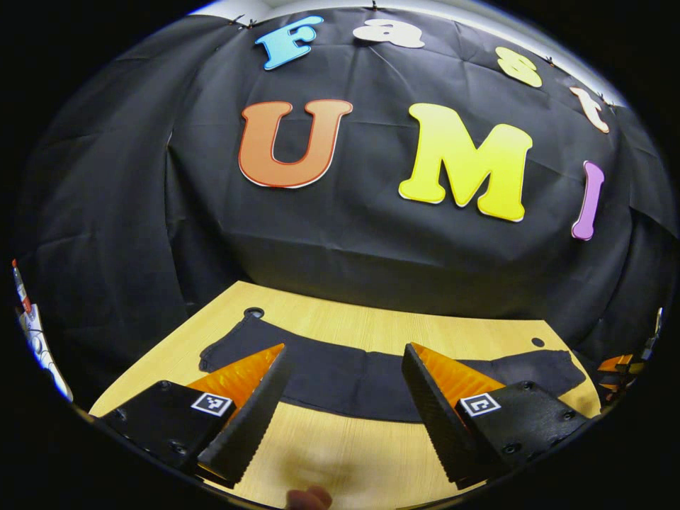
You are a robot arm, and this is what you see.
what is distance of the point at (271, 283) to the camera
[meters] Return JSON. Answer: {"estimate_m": 0.657}
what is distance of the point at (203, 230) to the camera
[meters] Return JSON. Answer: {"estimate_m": 0.653}
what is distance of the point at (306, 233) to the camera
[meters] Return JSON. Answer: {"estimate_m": 0.574}
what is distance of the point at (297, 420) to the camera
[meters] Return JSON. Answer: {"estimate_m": 0.259}
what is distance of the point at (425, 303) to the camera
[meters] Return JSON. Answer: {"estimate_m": 0.600}
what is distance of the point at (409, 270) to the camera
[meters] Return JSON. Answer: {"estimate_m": 0.561}
